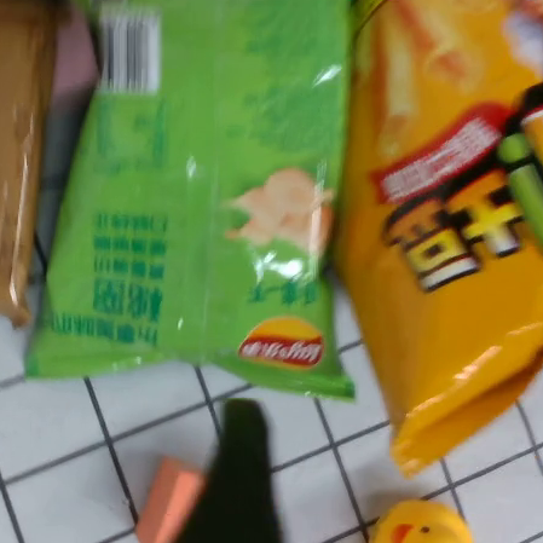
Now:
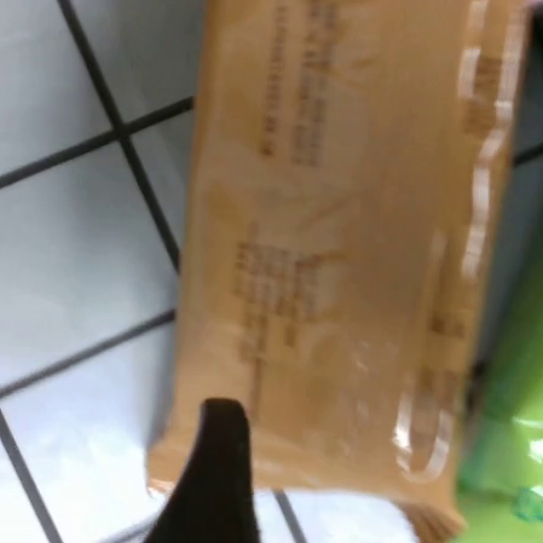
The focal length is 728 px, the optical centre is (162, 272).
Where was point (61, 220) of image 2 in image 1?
out of view
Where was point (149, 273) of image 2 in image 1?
out of view
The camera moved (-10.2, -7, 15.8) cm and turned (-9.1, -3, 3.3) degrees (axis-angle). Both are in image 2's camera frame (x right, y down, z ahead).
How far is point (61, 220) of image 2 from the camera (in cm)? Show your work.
In image 1: out of view, so can't triangulate
Depth ≈ 15.2 cm
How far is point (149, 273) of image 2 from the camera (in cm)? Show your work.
In image 1: out of view, so can't triangulate
Depth ≈ 15.5 cm
